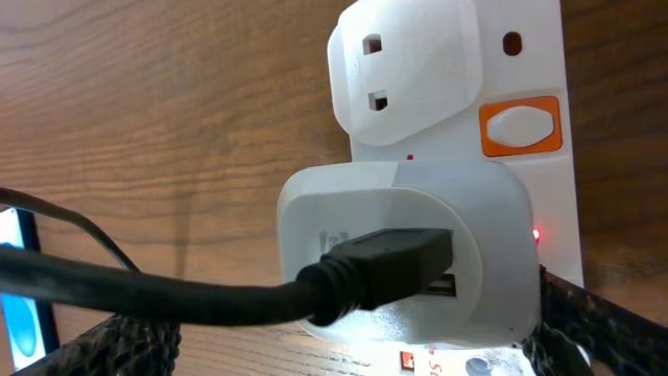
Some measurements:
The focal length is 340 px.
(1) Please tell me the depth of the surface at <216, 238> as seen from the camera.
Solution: 0.188 m
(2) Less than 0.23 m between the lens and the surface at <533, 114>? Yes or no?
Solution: Yes
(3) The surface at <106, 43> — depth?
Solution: 0.221 m
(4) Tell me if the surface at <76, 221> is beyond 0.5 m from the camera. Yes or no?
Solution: No
